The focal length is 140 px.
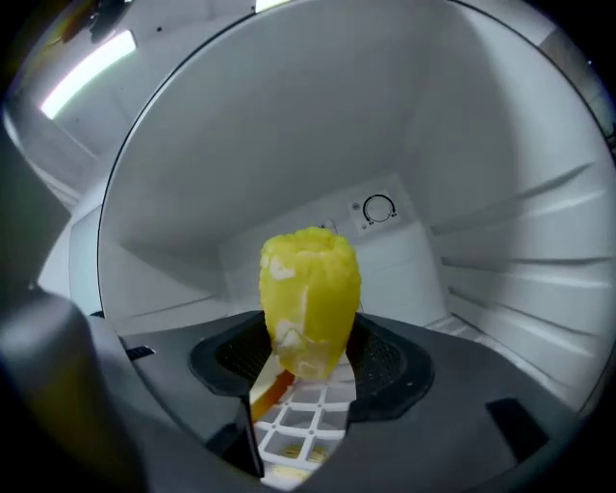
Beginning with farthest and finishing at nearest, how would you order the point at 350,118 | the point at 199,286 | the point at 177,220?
the point at 199,286
the point at 177,220
the point at 350,118

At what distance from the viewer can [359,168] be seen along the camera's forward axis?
6.15 inches

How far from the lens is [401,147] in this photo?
115mm

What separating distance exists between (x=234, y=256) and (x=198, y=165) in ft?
0.626

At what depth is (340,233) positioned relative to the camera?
20.0cm

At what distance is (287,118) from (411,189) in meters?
0.149

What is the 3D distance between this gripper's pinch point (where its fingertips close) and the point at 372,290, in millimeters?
120

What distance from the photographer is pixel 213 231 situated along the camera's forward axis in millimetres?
200

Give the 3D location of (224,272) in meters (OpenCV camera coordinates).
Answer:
(-0.164, 0.058, 0.256)

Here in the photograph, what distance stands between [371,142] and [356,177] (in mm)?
61

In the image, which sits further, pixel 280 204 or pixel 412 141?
pixel 280 204

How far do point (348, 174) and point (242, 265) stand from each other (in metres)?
0.225

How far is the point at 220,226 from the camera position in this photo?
0.197 m

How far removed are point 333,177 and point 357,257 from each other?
10.9 centimetres

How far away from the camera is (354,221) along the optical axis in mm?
195

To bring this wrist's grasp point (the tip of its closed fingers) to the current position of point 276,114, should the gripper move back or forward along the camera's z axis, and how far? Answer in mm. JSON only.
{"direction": "back", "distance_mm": 32}

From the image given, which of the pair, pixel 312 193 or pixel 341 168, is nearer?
pixel 341 168

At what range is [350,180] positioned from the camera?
180 millimetres

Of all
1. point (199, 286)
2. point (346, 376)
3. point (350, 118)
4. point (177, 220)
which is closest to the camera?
point (350, 118)

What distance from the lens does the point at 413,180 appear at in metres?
0.132

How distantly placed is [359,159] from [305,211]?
0.345 ft

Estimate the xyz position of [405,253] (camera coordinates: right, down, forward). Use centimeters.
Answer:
(12.7, 1.4, 17.1)

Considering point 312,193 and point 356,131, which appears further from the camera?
point 312,193

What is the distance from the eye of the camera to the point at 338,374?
182 millimetres

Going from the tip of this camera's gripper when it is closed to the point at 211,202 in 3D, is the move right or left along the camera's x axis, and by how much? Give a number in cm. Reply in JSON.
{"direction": "left", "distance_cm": 10.1}

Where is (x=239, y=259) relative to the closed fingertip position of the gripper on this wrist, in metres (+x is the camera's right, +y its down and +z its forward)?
(-0.121, -0.024, 0.142)

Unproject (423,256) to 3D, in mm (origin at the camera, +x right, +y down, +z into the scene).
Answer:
(148, 17, 161)
